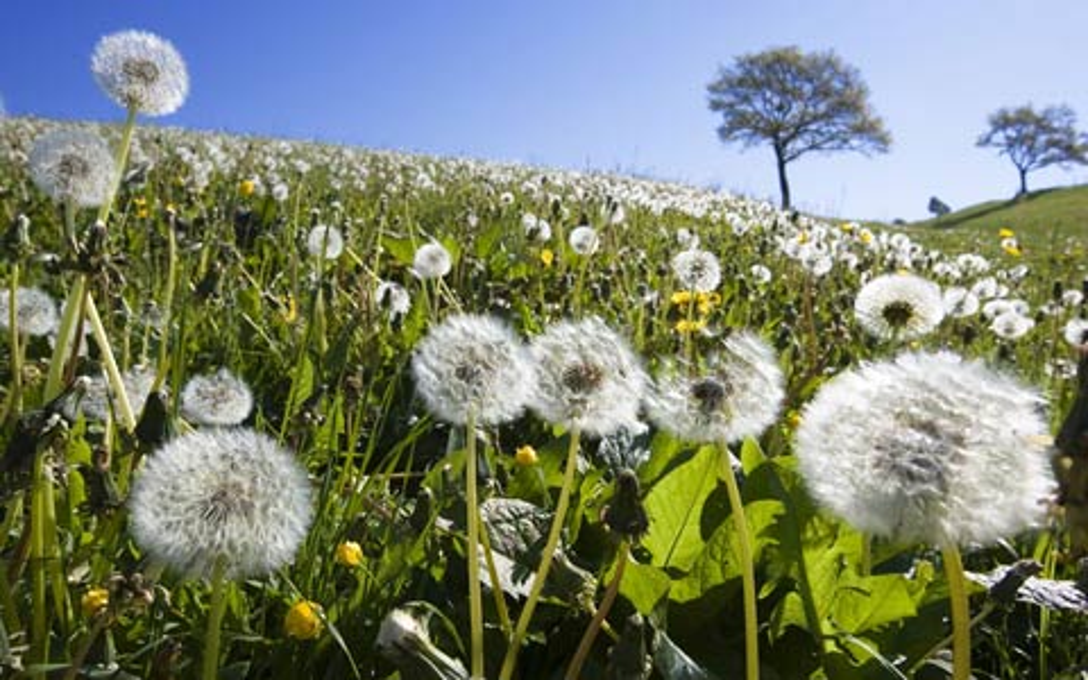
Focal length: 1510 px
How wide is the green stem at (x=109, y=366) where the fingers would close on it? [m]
0.003 m
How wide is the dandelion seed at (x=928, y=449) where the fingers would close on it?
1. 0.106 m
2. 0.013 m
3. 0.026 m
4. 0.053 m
4
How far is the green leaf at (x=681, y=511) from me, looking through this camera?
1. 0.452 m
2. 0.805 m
1
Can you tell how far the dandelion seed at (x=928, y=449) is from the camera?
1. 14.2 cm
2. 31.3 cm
2
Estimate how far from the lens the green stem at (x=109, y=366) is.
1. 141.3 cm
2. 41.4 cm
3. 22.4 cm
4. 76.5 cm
2
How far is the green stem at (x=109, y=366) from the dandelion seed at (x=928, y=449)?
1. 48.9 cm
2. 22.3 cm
2
